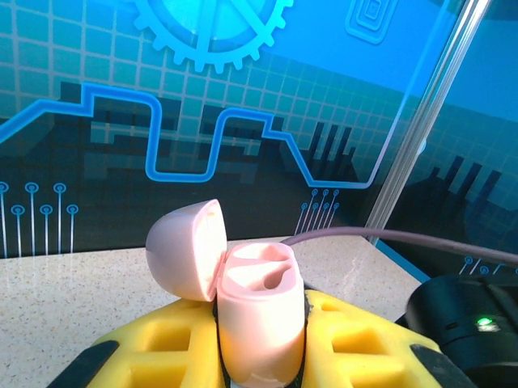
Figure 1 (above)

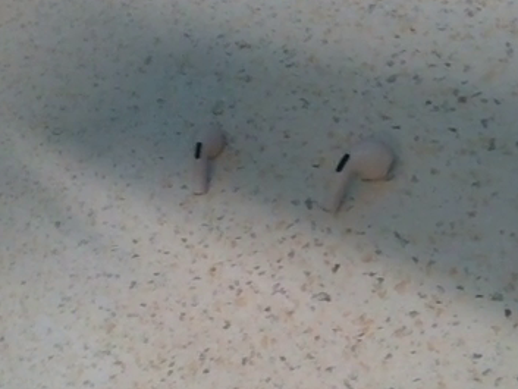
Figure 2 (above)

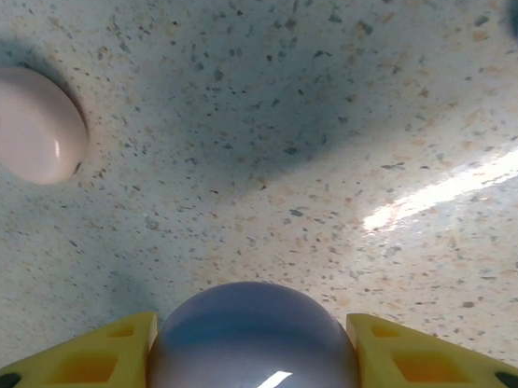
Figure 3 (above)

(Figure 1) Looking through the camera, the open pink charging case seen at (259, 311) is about 6 centimetres away.
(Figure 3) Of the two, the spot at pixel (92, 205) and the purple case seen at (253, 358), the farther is the spot at pixel (92, 205).
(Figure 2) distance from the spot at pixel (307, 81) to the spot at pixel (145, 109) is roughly 9 centimetres
